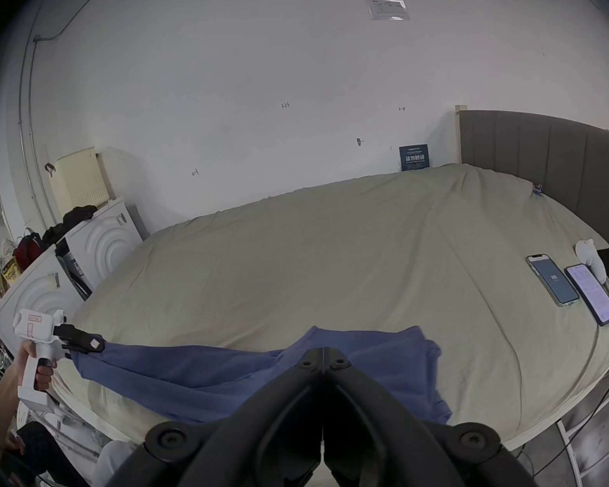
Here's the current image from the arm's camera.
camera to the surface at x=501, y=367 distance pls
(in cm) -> The depth is 17.6 cm.
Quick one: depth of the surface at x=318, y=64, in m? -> About 0.917 m from the camera.
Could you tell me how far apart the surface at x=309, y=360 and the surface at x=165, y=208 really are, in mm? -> I'd say 1643 mm.
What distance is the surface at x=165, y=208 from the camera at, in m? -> About 1.367 m.
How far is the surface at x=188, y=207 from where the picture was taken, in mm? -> Looks like 1358 mm.
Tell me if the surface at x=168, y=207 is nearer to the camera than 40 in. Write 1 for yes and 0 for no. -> 0
